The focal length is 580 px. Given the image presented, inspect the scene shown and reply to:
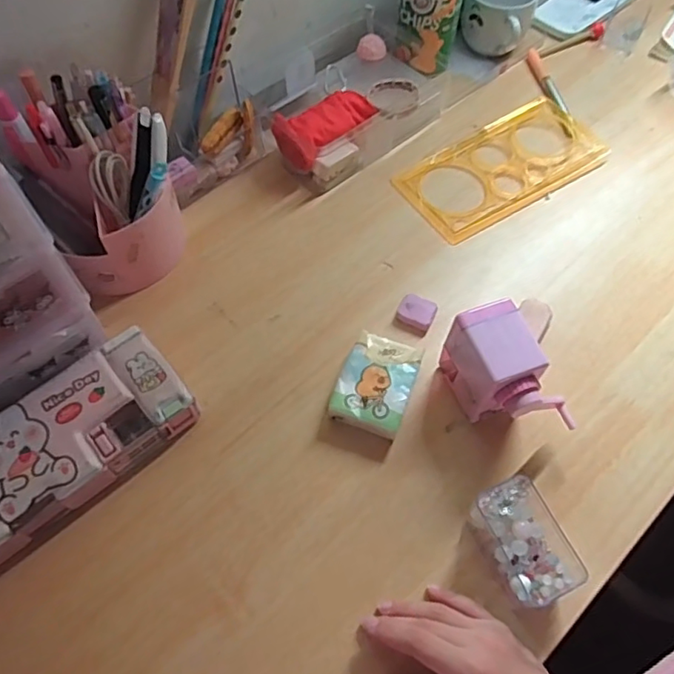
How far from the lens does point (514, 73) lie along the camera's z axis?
652 millimetres

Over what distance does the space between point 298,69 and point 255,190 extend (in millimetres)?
154

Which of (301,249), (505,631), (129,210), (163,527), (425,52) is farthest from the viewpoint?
(425,52)

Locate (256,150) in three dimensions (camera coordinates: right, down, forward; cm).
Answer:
(-8.3, -19.2, 58.4)

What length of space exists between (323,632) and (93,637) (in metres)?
0.149

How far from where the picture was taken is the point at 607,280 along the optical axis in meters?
0.517

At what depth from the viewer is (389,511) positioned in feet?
1.362

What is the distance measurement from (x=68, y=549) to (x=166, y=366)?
142mm

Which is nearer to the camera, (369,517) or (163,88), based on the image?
(369,517)

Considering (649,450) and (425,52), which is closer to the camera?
(649,450)

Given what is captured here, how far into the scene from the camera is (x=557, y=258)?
0.527m

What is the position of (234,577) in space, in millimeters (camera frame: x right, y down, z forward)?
(-70, 162, 395)

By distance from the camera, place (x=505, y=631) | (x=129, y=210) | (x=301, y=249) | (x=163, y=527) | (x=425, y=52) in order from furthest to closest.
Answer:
(x=425, y=52)
(x=301, y=249)
(x=129, y=210)
(x=163, y=527)
(x=505, y=631)

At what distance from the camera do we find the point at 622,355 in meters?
0.480

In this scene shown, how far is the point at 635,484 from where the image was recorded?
1.407 feet

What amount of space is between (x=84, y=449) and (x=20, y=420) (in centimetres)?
5.4

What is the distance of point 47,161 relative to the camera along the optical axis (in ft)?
1.474

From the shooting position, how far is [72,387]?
1.383 ft

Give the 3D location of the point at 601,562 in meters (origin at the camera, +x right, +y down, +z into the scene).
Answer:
(0.179, 0.153, 0.399)

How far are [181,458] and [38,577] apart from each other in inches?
4.71

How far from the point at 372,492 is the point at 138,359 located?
0.658ft

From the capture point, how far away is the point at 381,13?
0.673 meters
